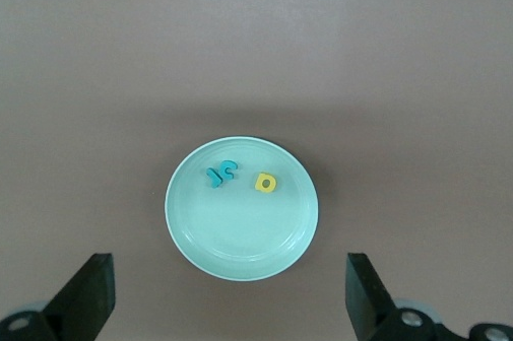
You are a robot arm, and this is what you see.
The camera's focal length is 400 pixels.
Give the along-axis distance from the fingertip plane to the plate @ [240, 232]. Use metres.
0.358 m
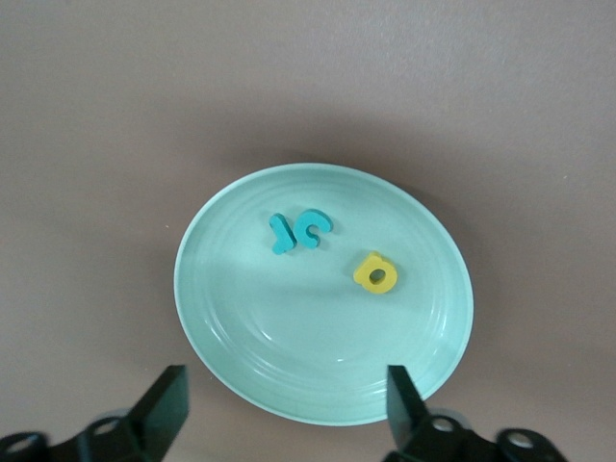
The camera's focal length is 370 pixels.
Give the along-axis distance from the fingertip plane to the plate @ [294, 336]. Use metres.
0.116 m
